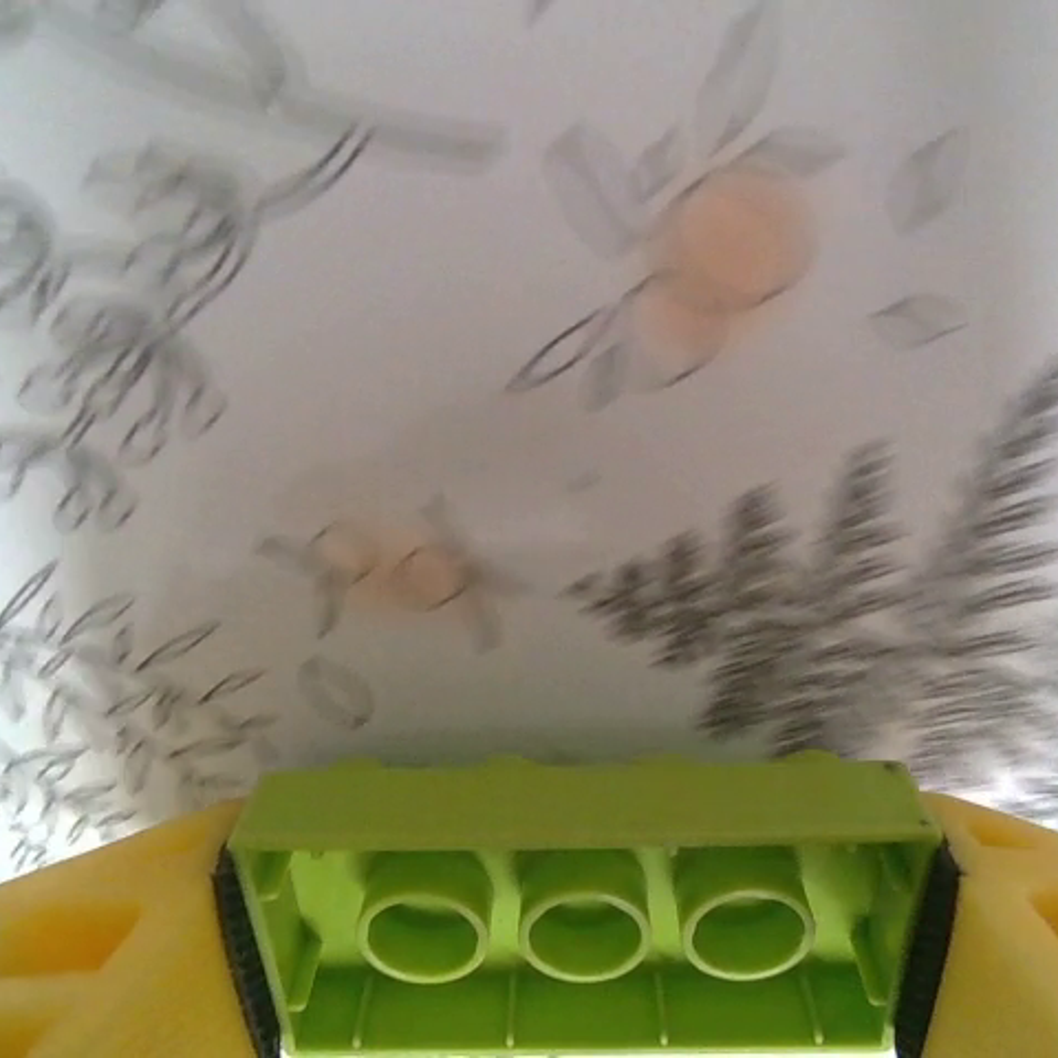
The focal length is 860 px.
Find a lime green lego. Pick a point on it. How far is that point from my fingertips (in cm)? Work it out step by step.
Where the fingertips would meet: pixel (581, 844), depth ≈ 9.4 cm
Lime green lego: pixel (501, 904), depth ≈ 8.6 cm
Ahead = object depth - fingertip depth = 8.6 - 9.4 = -0.8 cm
Right of the fingertips ≈ -0.8 cm
Down from the fingertips ≈ 0.3 cm
Straight-line distance = √(ahead² + right² + down²) = √((-0.8)² + (-0.8)² + 0.3²) = 1.2 cm
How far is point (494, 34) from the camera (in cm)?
7.0
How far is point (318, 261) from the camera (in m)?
0.075
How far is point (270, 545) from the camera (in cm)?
8.5
